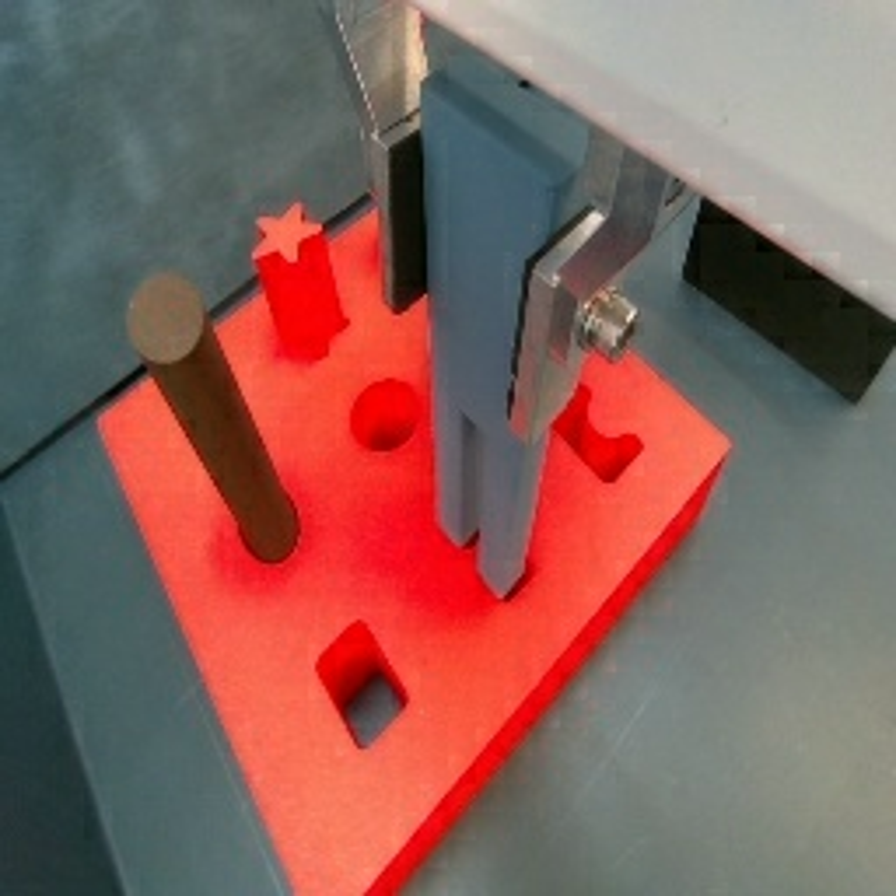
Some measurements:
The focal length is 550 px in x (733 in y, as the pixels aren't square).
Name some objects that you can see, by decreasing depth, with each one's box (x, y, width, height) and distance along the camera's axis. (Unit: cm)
1. red board with holes: [102, 217, 626, 679]; 26.6 cm
2. red star-shaped peg: [252, 203, 94, 157]; 26.1 cm
3. brown cylindrical rod: [126, 273, 172, 291]; 17.2 cm

